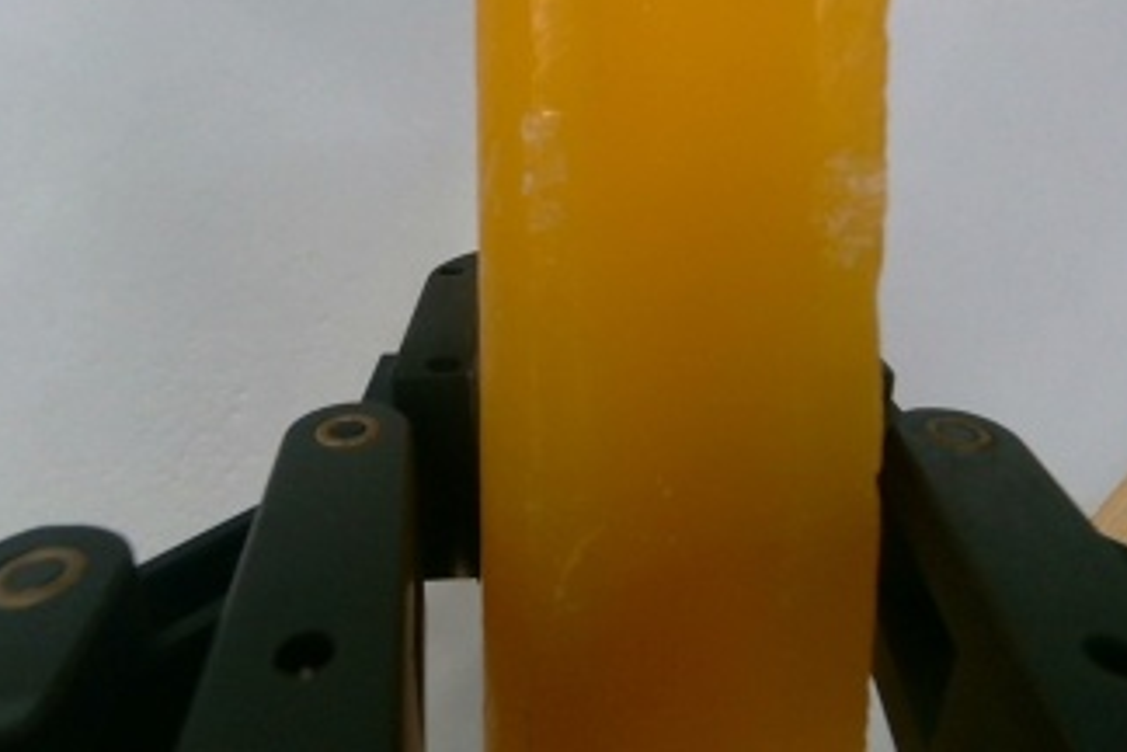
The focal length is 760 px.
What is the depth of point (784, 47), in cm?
6.7
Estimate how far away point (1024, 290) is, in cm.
17.4
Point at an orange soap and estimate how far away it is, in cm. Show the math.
Position in the image: (686, 43)
Opposite edges: (481, 334), (874, 334)
Size in pixels = 874 − 481 = 393 px
True size ≈ 3.7 cm
Distance from the camera = focal length × true size / size in pixels = 760 × 3.7 / 393 = 7.2 cm
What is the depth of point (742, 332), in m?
0.07
